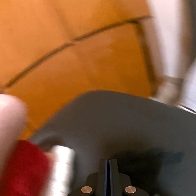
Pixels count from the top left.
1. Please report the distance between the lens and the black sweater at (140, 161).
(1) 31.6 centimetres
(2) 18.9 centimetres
2
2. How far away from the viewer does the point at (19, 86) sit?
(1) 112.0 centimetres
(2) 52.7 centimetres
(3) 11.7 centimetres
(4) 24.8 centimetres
2
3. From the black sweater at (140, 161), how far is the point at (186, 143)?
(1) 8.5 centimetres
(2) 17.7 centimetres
1
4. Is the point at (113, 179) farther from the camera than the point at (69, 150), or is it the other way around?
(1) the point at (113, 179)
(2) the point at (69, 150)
2
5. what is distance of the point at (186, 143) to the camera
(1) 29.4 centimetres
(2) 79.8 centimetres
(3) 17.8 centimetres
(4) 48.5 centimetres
3
